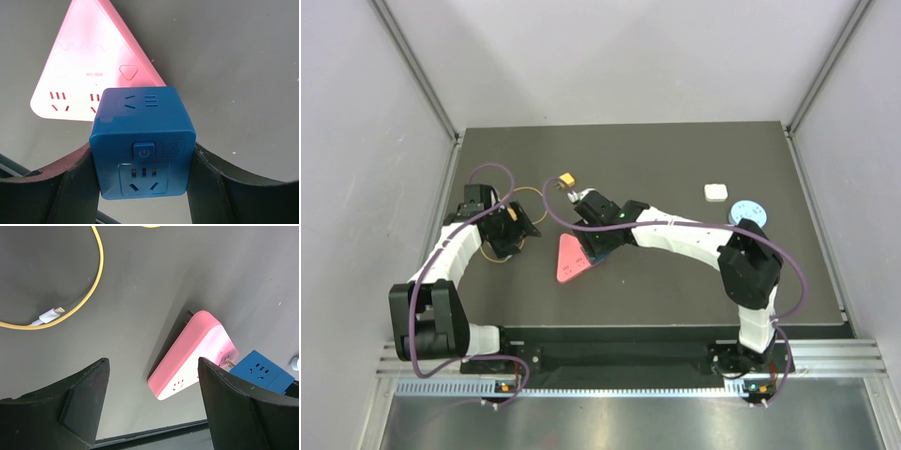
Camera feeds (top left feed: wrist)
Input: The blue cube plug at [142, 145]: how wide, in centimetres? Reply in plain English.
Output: The breadth of the blue cube plug at [142, 145] is about 5.8 cm.
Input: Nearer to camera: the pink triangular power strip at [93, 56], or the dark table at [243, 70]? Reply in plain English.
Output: When the pink triangular power strip at [93, 56] and the dark table at [243, 70] are compared by distance to the camera, the closer is the pink triangular power strip.
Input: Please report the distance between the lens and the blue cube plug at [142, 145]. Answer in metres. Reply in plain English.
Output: The camera is separated from the blue cube plug at [142, 145] by 0.099 m.
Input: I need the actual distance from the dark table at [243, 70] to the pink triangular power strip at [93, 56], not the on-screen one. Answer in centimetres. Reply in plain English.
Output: The Euclidean distance from the dark table at [243, 70] to the pink triangular power strip at [93, 56] measures 15.1 cm.
